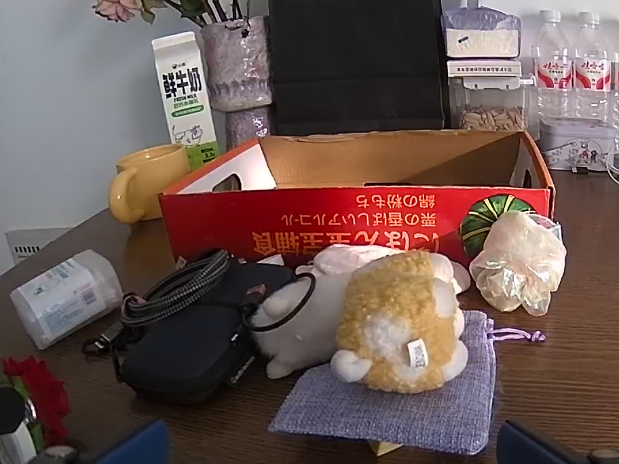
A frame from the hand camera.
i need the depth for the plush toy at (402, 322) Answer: 0.211 m
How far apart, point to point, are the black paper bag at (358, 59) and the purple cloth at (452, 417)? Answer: 0.601 m
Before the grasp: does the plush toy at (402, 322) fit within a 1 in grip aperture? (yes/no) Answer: no
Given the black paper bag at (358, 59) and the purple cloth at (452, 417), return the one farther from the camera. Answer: the black paper bag
